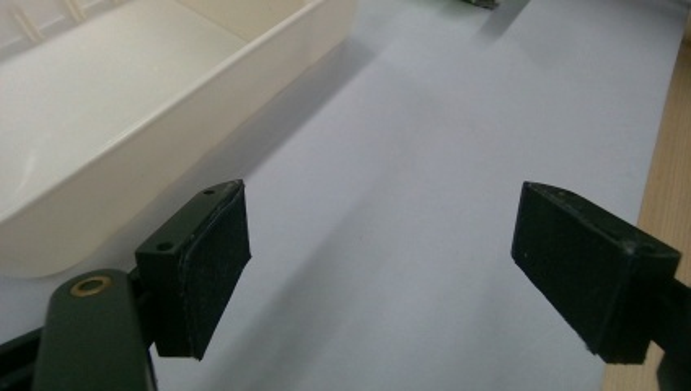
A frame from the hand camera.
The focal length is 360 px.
the surface at 126,163 vs the surface at 281,272 farther	surface at 281,272
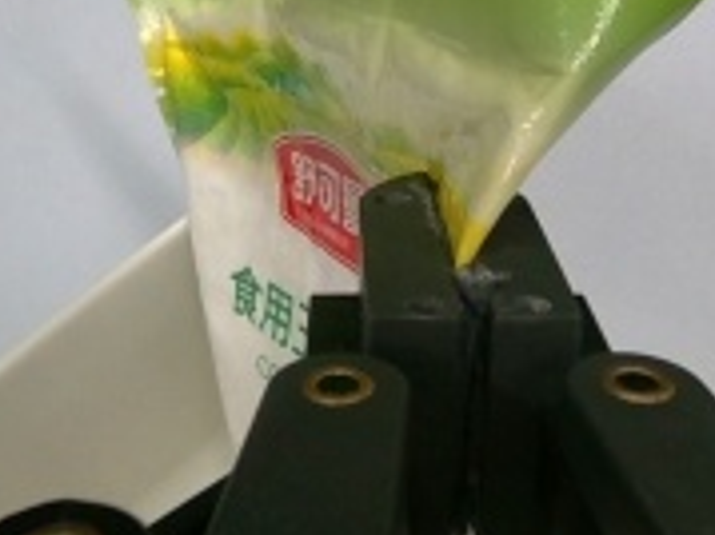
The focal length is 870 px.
the surface at 465,217 vs the surface at 617,85 farther	surface at 617,85
